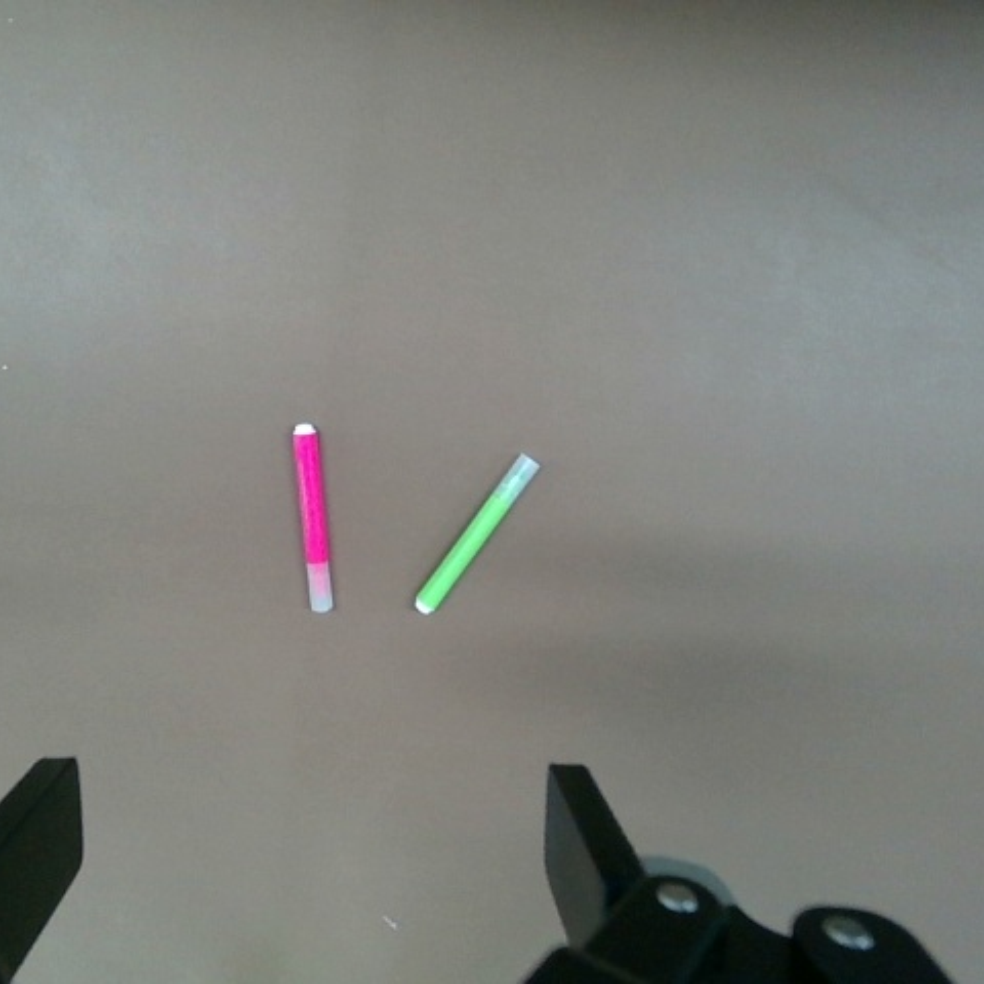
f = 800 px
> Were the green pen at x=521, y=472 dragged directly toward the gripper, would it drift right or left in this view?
left
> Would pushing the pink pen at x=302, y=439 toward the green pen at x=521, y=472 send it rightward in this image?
yes
